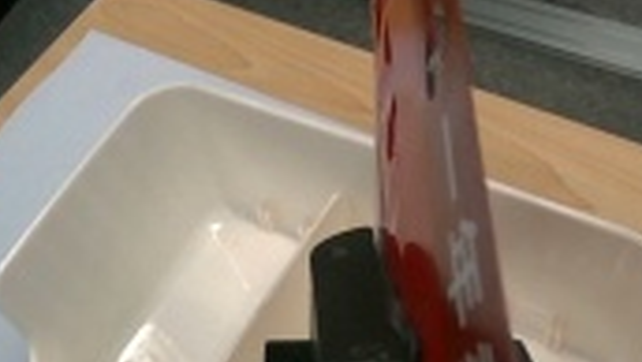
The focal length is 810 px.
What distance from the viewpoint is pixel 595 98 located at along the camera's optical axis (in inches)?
49.87

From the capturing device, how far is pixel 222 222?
16.62 inches

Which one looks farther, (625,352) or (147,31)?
(147,31)

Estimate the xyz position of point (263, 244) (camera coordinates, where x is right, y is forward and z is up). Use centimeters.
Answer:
(-3.0, 41.3, -3.3)

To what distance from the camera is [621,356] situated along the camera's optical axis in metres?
0.32

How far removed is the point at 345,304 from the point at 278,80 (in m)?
0.43

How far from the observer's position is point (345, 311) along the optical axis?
0.09m

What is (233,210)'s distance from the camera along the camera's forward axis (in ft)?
1.38

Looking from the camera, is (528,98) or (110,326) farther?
(528,98)

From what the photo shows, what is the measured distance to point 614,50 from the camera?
1.31 meters

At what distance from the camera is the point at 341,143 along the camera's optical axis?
0.33 metres

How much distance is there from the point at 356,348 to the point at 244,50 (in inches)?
18.24

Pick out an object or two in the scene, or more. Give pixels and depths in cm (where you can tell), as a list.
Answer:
- bag (449, 292)
- tray (91, 240): 36.0 cm

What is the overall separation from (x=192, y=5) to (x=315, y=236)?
28.2 cm

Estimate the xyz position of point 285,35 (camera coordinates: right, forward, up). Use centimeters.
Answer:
(-2.3, 53.3, 9.3)

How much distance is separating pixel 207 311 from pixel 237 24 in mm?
226

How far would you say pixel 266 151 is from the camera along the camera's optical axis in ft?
1.22

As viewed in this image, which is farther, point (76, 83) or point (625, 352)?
point (76, 83)
